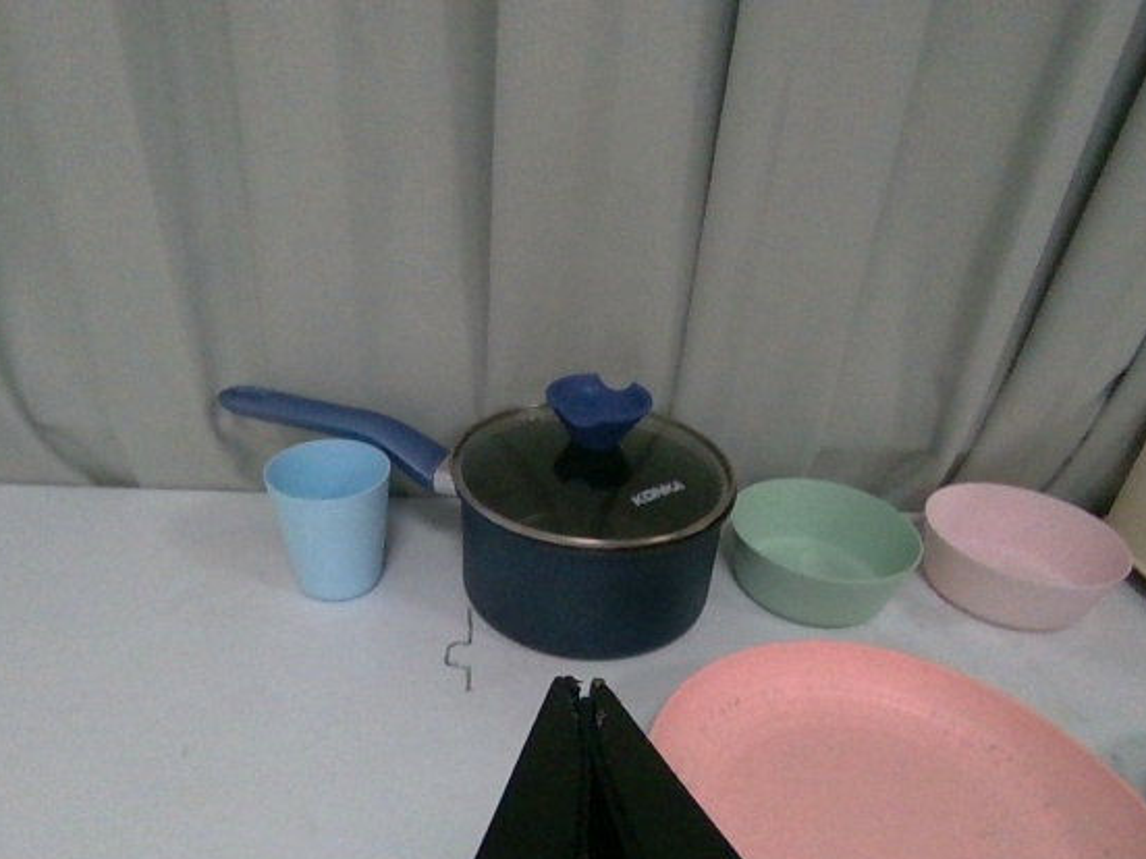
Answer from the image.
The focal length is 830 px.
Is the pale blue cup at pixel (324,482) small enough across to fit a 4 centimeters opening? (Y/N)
N
